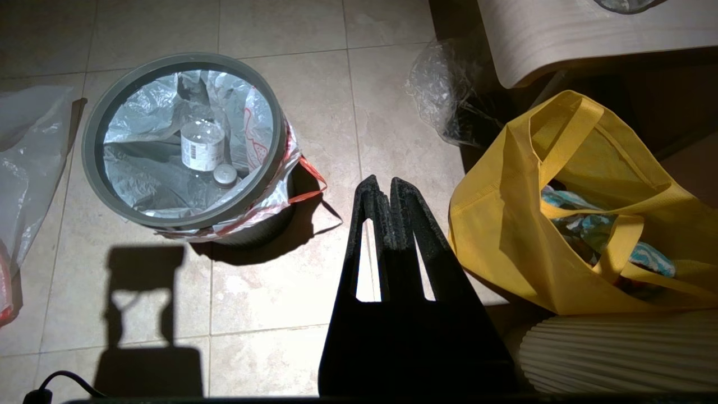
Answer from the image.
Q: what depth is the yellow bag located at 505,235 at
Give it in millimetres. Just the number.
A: 565
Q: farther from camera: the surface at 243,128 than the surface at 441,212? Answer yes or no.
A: No
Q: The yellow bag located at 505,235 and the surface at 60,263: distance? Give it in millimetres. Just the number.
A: 831
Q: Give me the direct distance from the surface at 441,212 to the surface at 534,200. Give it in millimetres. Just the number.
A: 297
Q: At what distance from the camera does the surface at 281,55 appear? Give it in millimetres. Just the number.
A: 862
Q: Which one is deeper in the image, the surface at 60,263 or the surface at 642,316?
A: surface at 60,263
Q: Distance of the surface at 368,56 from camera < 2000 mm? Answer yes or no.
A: Yes
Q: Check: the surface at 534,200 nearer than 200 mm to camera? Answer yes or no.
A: No
